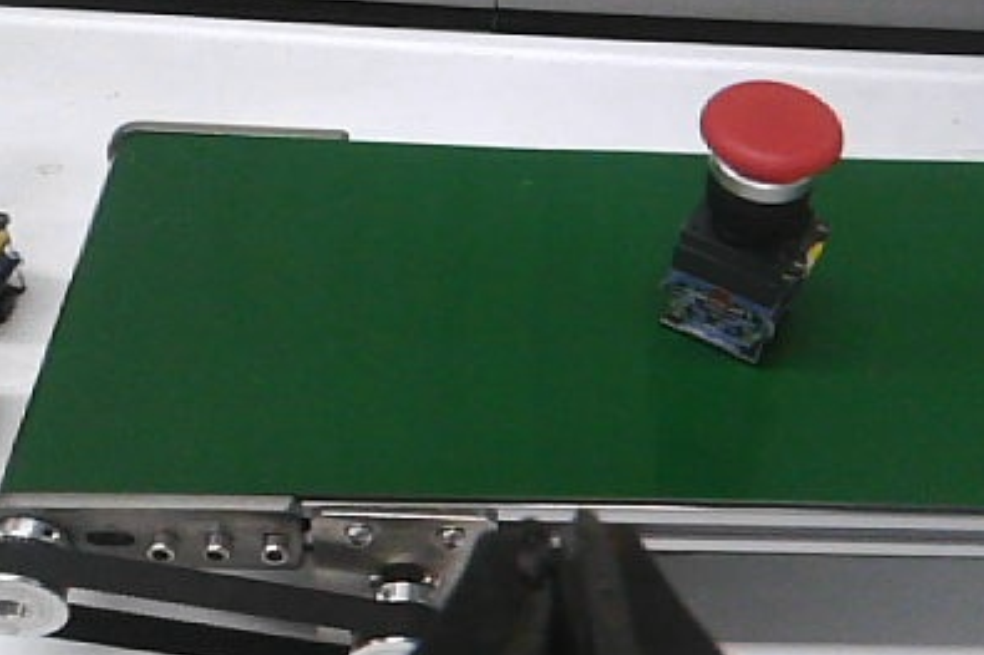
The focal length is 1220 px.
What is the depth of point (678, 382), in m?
0.36
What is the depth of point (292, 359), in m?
0.35
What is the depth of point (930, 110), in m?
0.58
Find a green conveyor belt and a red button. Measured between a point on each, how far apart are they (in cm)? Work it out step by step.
Green conveyor belt: at (300, 320), depth ≈ 36.2 cm
Red button: at (771, 133), depth ≈ 31.6 cm
Gap in the image plane ≈ 14.0 cm
Depth gap = 36.2 - 31.6 = 4.6 cm
Total distance = √(gap in the image plane² + depth gap²) = √(14.0² + 4.6²) = 14.7 cm
